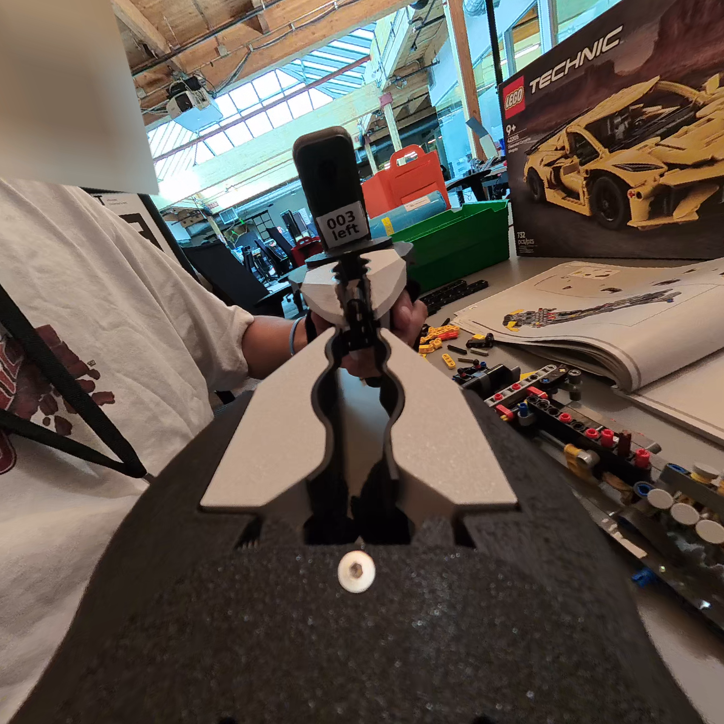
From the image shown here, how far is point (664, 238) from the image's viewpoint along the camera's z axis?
0.35m

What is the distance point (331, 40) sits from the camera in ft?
13.45

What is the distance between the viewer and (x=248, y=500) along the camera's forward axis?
6.4 centimetres

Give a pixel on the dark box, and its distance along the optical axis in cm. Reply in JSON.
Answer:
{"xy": [627, 129], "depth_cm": 34.2}

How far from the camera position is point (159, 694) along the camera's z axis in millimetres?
38

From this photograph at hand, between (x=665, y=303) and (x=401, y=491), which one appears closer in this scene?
(x=401, y=491)

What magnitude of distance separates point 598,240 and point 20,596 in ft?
2.08

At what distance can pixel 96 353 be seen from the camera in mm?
238

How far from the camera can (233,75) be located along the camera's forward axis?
156.41 inches

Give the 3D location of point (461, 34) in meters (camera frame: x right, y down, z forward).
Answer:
(1.354, -4.417, 4.113)

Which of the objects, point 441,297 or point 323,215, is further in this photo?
point 441,297

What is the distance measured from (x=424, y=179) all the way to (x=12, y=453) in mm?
1546

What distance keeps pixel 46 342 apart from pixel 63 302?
1.49 inches

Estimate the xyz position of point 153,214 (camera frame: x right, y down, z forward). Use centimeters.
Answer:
(-49.6, -35.0, 72.5)

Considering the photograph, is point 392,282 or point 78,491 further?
point 78,491

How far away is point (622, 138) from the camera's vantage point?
348 mm

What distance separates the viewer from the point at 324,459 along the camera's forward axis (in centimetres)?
7.3

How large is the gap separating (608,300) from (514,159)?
31.0 centimetres
